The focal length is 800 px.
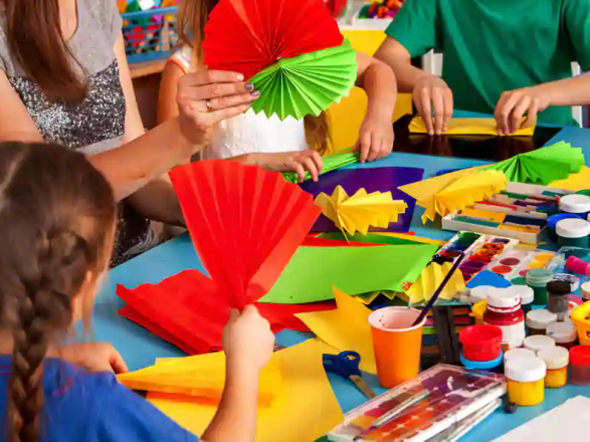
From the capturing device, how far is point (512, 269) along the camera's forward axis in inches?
46.2

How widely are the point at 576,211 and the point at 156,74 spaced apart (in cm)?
218

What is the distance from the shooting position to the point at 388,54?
2.29m

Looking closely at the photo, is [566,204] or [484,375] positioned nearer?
[484,375]

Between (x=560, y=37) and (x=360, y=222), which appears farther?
(x=560, y=37)

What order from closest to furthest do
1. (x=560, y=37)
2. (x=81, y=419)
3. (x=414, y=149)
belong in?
(x=81, y=419), (x=414, y=149), (x=560, y=37)

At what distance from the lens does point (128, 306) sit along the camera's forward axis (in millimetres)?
1197

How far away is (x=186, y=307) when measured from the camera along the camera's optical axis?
3.76ft

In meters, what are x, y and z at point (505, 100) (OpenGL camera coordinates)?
(0.47, 0.27, -1.80)

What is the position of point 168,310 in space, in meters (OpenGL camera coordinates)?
(-0.18, -0.13, -1.13)

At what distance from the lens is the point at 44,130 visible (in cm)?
162

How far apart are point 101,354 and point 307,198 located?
0.31 meters

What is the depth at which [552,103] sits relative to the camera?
6.41 ft

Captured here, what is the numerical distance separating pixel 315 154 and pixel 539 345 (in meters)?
0.80

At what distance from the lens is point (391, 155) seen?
5.88 ft

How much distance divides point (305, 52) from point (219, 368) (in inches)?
19.2

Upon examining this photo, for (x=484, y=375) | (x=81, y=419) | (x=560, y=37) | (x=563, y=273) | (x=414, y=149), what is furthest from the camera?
(x=560, y=37)

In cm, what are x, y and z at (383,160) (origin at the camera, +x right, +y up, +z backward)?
(20, 13, -176)

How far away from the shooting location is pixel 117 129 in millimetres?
1743

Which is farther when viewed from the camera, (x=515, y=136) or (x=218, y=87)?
(x=515, y=136)

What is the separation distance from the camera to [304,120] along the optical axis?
2069 mm

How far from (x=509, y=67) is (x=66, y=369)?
1.79 metres

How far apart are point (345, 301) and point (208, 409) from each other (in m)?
0.26
